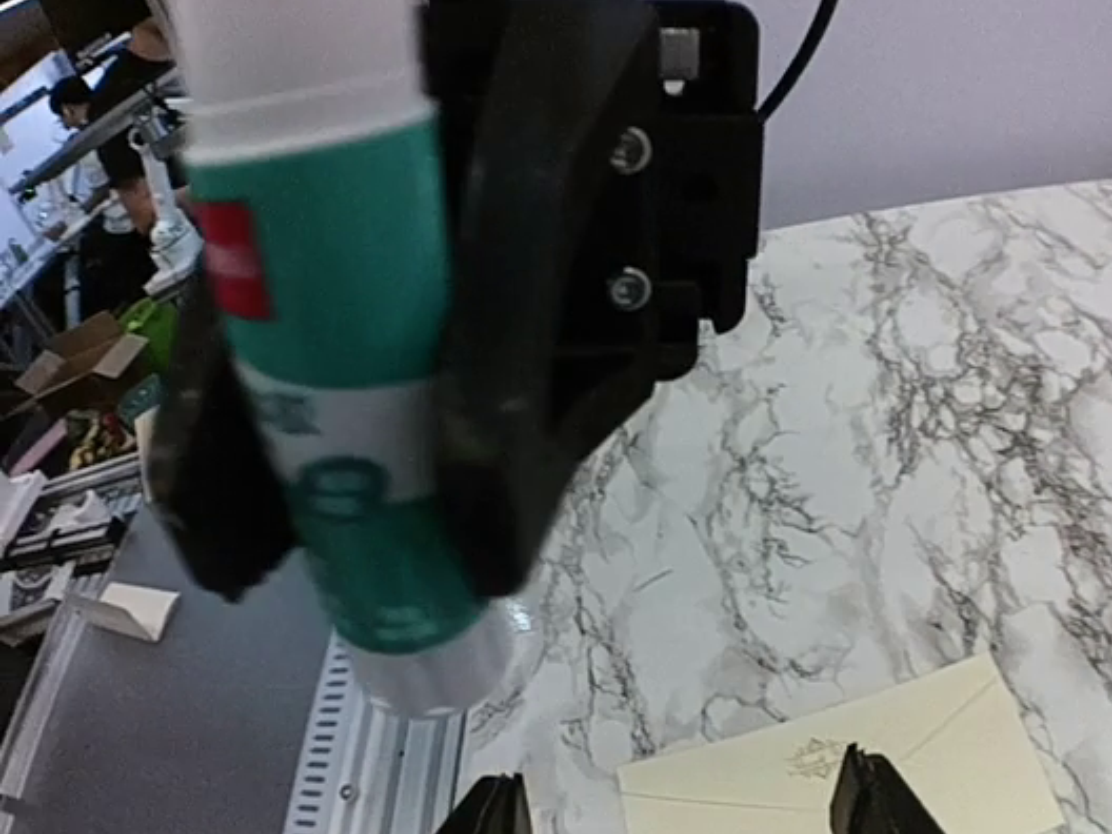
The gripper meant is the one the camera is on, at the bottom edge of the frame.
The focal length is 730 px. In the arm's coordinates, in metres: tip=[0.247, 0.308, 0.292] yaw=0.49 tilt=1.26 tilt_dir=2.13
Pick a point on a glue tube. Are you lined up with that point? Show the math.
Glue tube: at (310, 150)
Where the gripper would land if lowered straight down: (664, 809)
Error right in the picture ≈ -0.003 m
Error up in the picture ≈ 0.011 m
Picture right, in the arm's axes = (cos(yaw), sin(yaw)) = (cos(0.49), sin(0.49)) = (0.882, 0.471)
Picture up, in the arm's axes = (-sin(yaw), cos(yaw)) = (-0.471, 0.882)
Move = error right × picture right + error up × picture up = -0.003 × (0.882, 0.471) + 0.011 × (-0.471, 0.882) = (-0.008, 0.008) m
Target = tip + move = (0.247, 0.308) + (-0.008, 0.008) = (0.239, 0.316) m
Length of the move = √((-0.008)² + 0.008²) = 0.011 m
Lined up (within 0.02 m)? 0.011 < 0.02, so yes
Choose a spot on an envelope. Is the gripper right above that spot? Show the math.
Envelope: at (727, 816)
Where the gripper would land if lowered straight down: (664, 809)
Error right in the picture ≈ -0.027 m, after correcting for the viewing angle (in raw pixels, the point is right of the landing spot)
Error up in the picture ≈ 0.080 m
Picture right, in the arm's axes = (cos(yaw), sin(yaw)) = (cos(0.49), sin(0.49)) = (0.882, 0.471)
Picture up, in the arm's axes = (-sin(yaw), cos(yaw)) = (-0.471, 0.882)
Move = error right × picture right + error up × picture up = -0.027 × (0.882, 0.471) + 0.080 × (-0.471, 0.882) = (-0.061, 0.058) m
Target = tip + move = (0.247, 0.308) + (-0.061, 0.058) = (0.186, 0.366) m
Length of the move = √((-0.061)² + 0.058²) = 0.084 m
Lined up (within 0.02 m)? 0.084 ≥ 0.02, so no
